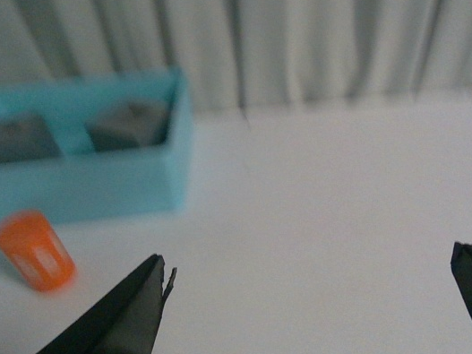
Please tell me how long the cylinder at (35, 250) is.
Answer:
My estimate is 9.1 centimetres.
